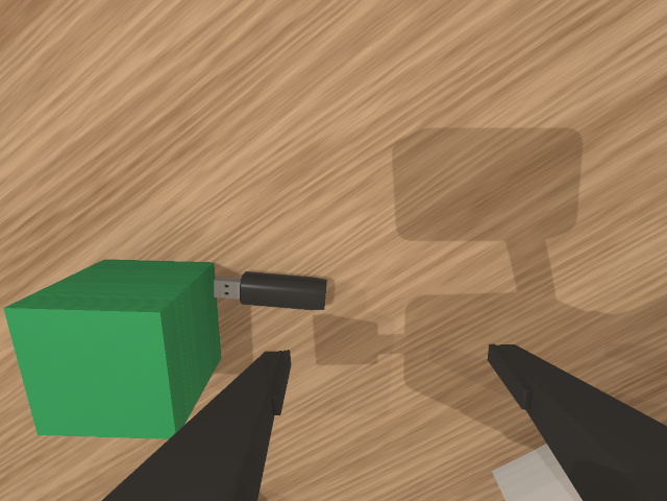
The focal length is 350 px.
From where the picture was taken, the plug seen at column 273, row 290 is about 15 centimetres away.
In the gripper's forward direction, the gap from the tips to the spot at column 663, row 295 measures 4 centimetres.
Distance from the fingertips to the cube seen at column 118, row 348: 9 centimetres.
Lining my fingers up with the plug seen at column 273, row 290 takes a sideways move of 5 centimetres left.
